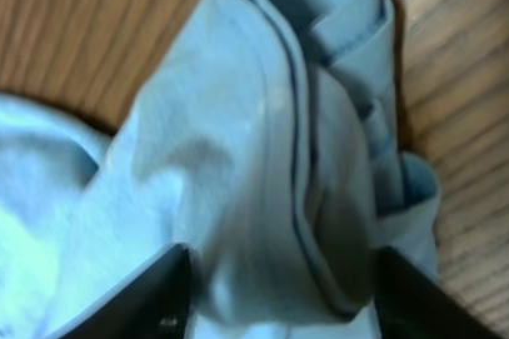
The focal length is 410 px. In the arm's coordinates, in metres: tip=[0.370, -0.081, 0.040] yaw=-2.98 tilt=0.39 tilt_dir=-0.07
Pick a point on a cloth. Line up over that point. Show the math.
Cloth: pixel (253, 169)
Spot straight below the gripper: (280, 266)
Error right in the image ≈ -0.008 m
Error up in the image ≈ 0.023 m
Image right, in the arm's axes = (cos(yaw), sin(yaw)) = (cos(-2.98), sin(-2.98)) = (-0.987, -0.161)
Image up, in the arm's axes = (-sin(yaw), cos(yaw)) = (0.161, -0.987)
Move = error right · image right + error up · image up = -0.008 · (-0.987, -0.161) + 0.023 · (0.161, -0.987) = (0.012, -0.021) m
New position = tip + move = (0.370, -0.081) + (0.012, -0.021) = (0.382, -0.102) m
Length of the move = √(0.012² + (-0.021)²) = 0.024 m
Lined up to begin with (within 0.02 m)? 0.024 ≥ 0.02, so no
